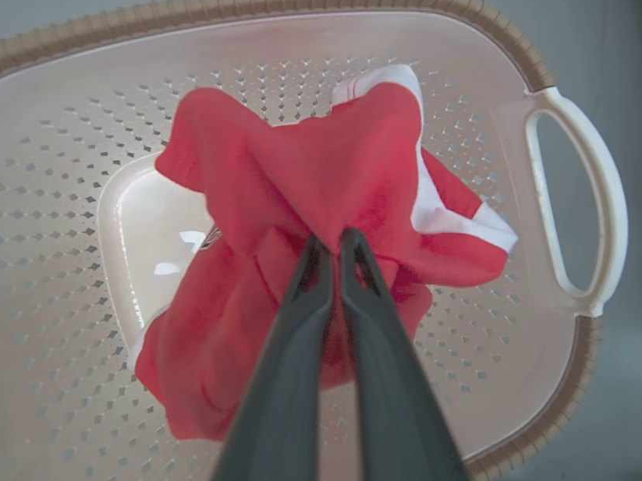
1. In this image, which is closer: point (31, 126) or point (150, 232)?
Point (31, 126)
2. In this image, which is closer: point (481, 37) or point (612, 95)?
Point (481, 37)
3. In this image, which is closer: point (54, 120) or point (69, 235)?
Point (54, 120)
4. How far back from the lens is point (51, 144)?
20.4 centimeters
